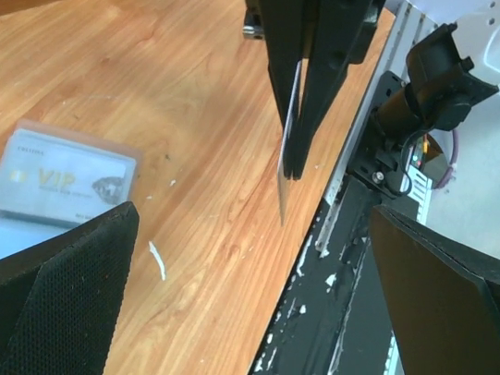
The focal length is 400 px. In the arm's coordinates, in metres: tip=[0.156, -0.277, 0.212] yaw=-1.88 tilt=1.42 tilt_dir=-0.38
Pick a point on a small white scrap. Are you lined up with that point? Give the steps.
Small white scrap: pixel (153, 250)
Going straight down, the gripper lands at: (152, 302)
Gap right in the picture ≈ -0.005 m
Gap up in the picture ≈ 0.041 m
Picture right, in the arm's axes = (cos(yaw), sin(yaw)) = (cos(-1.88), sin(-1.88)) = (-0.304, -0.953)
Picture up, in the arm's axes = (-sin(yaw), cos(yaw)) = (0.953, -0.304)
Move = gap right × picture right + gap up × picture up = -0.005 × (-0.304, -0.953) + 0.041 × (0.953, -0.304) = (0.041, -0.008) m
New position = tip + move = (0.156, -0.277) + (0.041, -0.008) = (0.197, -0.285) m
Distance to move = √(0.041² + (-0.008)²) = 0.042 m
Lined up (within 0.02 m)? 0.042 ≥ 0.02, so no
